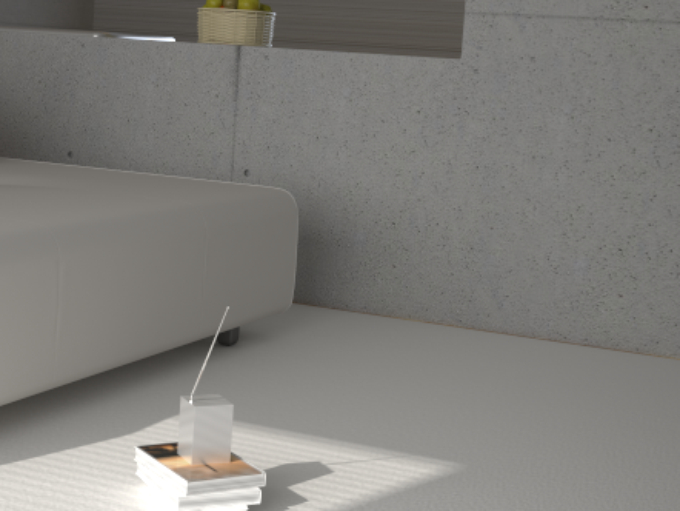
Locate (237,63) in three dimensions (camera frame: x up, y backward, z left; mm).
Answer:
(777, -5473, 415)

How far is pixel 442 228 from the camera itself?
5203mm

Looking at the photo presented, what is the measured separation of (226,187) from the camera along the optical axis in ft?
15.4

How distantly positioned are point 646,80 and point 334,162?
1246 mm

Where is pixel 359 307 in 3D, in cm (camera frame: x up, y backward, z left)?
(-20, -537, -7)

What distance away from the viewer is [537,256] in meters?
5.07

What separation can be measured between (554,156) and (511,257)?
414mm

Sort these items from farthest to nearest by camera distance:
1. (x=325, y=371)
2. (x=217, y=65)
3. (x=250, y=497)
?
(x=217, y=65)
(x=325, y=371)
(x=250, y=497)

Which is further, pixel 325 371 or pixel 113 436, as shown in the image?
pixel 325 371

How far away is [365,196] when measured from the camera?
17.4 ft

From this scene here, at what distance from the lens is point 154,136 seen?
18.6ft

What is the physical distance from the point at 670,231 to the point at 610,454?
1.48 meters

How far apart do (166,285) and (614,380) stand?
5.01 feet

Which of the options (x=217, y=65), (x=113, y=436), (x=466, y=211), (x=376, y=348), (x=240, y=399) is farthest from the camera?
(x=217, y=65)

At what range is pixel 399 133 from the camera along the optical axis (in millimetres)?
5232

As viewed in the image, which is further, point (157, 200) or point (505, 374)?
point (505, 374)

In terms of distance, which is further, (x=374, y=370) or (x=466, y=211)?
(x=466, y=211)

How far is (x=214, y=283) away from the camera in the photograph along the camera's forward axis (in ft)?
13.9

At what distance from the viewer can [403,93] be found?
5207mm

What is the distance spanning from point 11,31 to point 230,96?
3.68ft

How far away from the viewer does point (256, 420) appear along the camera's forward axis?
3683 millimetres

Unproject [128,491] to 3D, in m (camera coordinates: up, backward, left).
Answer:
(-0.52, -3.03, 0.47)

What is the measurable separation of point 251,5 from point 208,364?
202 cm
